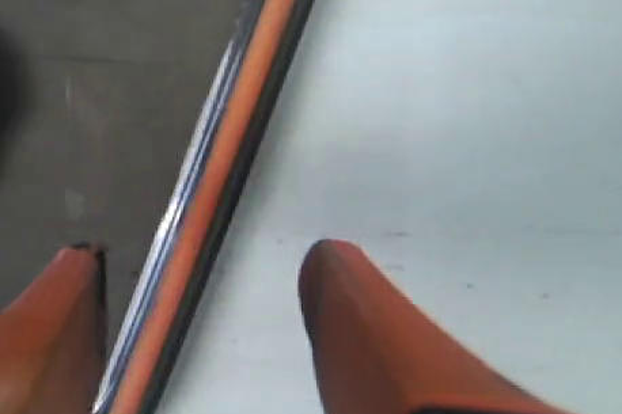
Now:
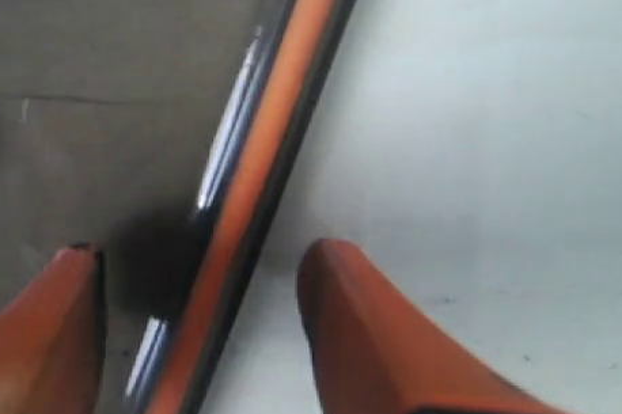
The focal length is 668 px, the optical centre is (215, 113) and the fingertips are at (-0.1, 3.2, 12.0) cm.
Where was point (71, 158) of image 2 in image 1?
[97, 107]
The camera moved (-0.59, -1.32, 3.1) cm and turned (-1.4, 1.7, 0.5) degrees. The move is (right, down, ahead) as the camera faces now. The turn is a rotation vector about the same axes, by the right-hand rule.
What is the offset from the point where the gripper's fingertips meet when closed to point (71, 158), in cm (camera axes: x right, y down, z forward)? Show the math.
Match in image 1: (97, 107)
Lens distortion: small
Corrected for the turn = (97, 107) rotated by (1.4, -1.7, -0.5) degrees = (76, 92)
Shift in y = 92 − 158 = -66 px
Pixels from centre = 92 − 113 = -21 px
Depth = (focal length × move down − pixels from centre × move ahead) / shift = (668 × (-1.32) − (-21) × 3.1) / (-66) = (-881.76 − (-65.1)) / (-66) = -816.66 / (-66) = 12.4 cm
Right of the camera = (x − centre x) × depth / focal length = (71 − 215) × 12.4 / 668 = -2.7 cm
Down from the camera = (y − centre y) × depth / focal length = (158 − 113) × 12.4 / 668 = 0.8 cm
From the fingertips = (right, down, depth) − fingertips = (-2.7, 0.8, 12.4) − (-0.1, 3.2, 12.0) = (-2.6, -2.4, 0.4) cm
Would closing now pinch that exact spot? no
